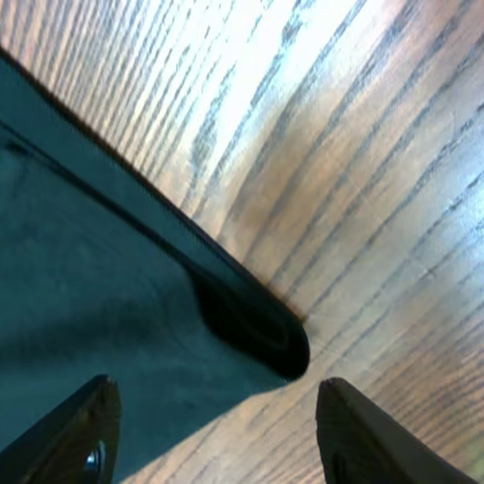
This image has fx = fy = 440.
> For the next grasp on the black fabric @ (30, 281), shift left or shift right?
left
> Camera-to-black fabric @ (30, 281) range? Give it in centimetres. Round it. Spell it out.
nineteen centimetres
